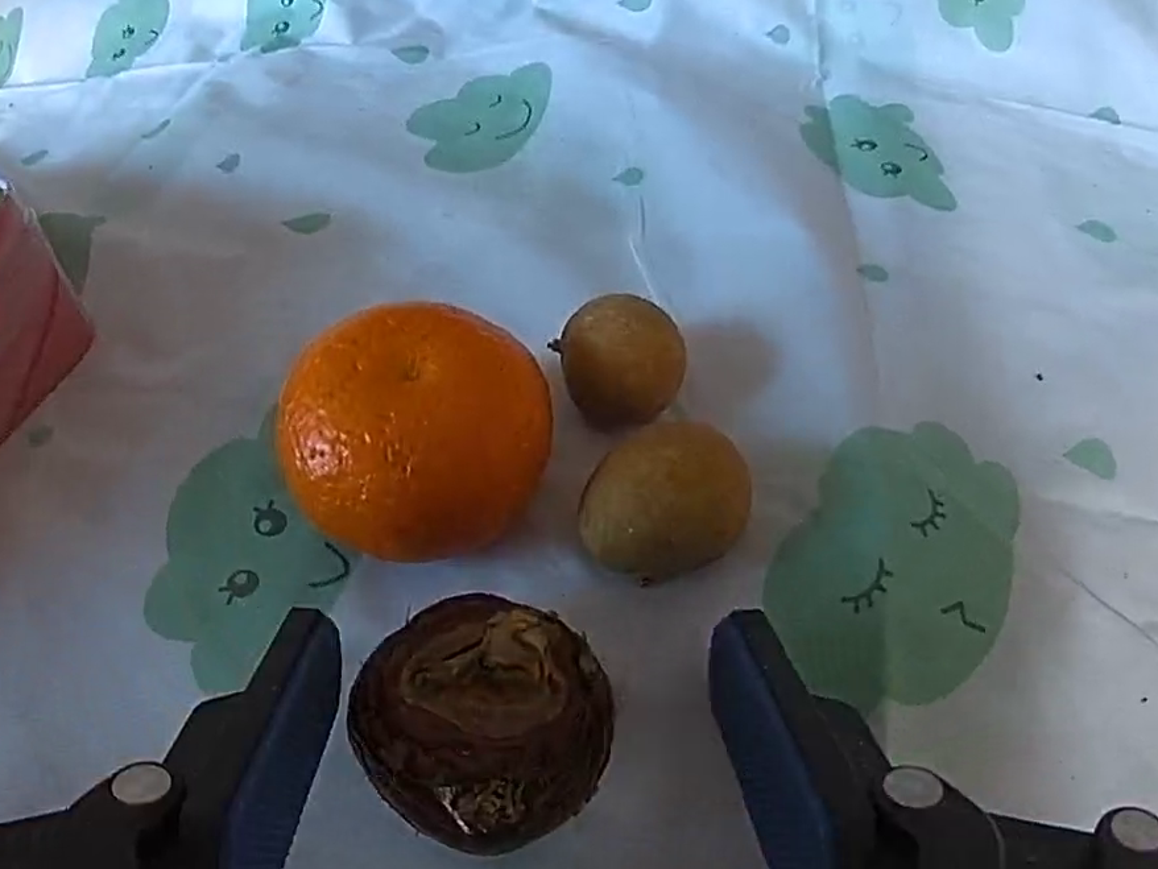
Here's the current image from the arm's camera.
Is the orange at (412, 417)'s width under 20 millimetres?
no

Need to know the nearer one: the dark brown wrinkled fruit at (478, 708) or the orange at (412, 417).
Should be the dark brown wrinkled fruit.

